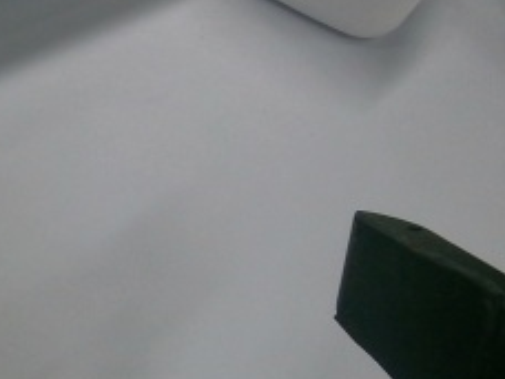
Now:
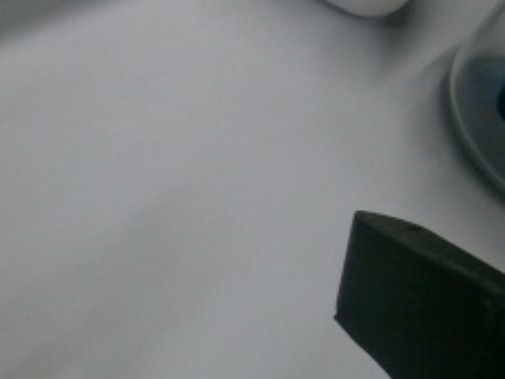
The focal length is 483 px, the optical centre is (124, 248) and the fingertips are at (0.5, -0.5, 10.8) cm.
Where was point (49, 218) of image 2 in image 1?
[54, 225]
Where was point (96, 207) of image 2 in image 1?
[100, 216]
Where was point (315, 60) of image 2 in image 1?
[314, 80]
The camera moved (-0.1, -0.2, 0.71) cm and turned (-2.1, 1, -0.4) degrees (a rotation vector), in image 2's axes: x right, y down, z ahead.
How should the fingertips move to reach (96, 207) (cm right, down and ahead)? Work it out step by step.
In image 1: (100, 216)
Lens distortion: small
With the camera's turn undone = (100, 216) rotated by (2.1, -1, 0.4) degrees = (92, 198)
Parallax in y = 198 - 207 = -9 px, too small to triangulate
Estimated depth ≈ 18.1 cm
Right of the camera = (x - centre x) * depth / focal length = (96 - 124) * 18.1 / 483 = -1.0 cm
Down from the camera = (y - centre y) * depth / focal length = (207 - 248) * 18.1 / 483 = -1.5 cm
From the fingertips = (right, down, depth) - fingertips = (-1.0, -1.5, 18.1) - (0.5, -0.5, 10.8) = (-1.5, -1.0, 7.3) cm
Between the fingers? no
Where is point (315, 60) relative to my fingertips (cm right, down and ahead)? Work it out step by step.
In image 1: (314, 80)
Lens distortion: small
With the camera's turn undone = (314, 80) rotated by (2.1, -1, 0.4) degrees = (308, 62)
Parallax in x = 308 - 315 = -7 px, too small to triangulate
Estimated depth ≈ 24.0 cm
Right of the camera = (x - centre x) * depth / focal length = (315 - 124) * 24.0 / 483 = 9.5 cm
Down from the camera = (y - centre y) * depth / focal length = (60 - 248) * 24.0 / 483 = -9.3 cm
From the fingertips = (right, down, depth) - fingertips = (9.5, -9.3, 24.0) - (0.5, -0.5, 10.8) = (9.0, -8.8, 13.2) cm
Between the fingers? no
